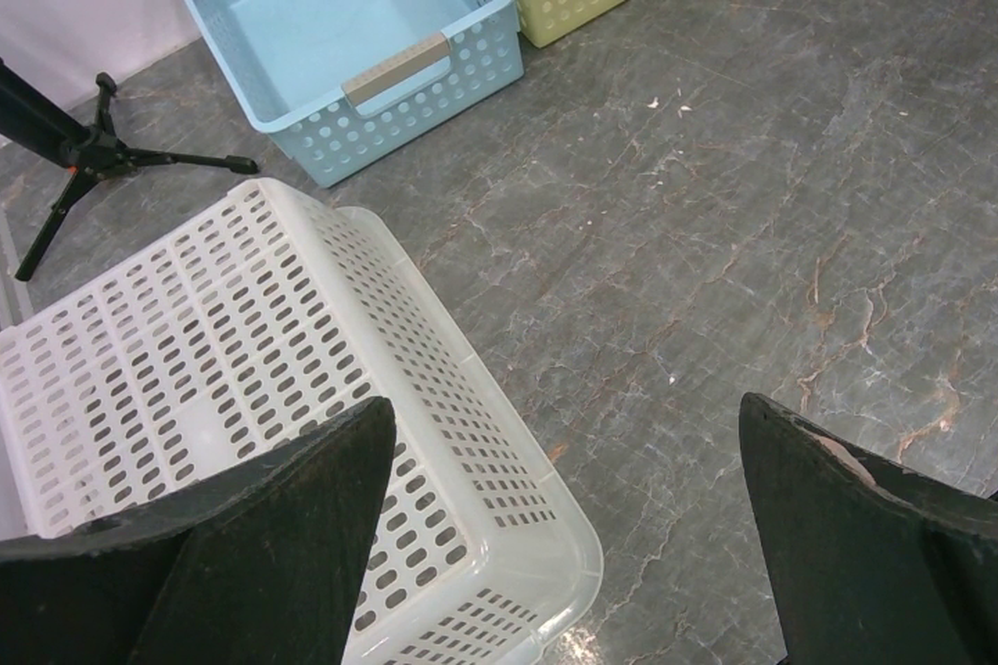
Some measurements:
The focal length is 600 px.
Q: Could you work out how far sideways the hand has to go to line up with the white basket near (269, 317)?
A: Left 159 mm.
Q: How far forward until the jaws are level with the white basket near (269, 317)?
A: 131 mm.
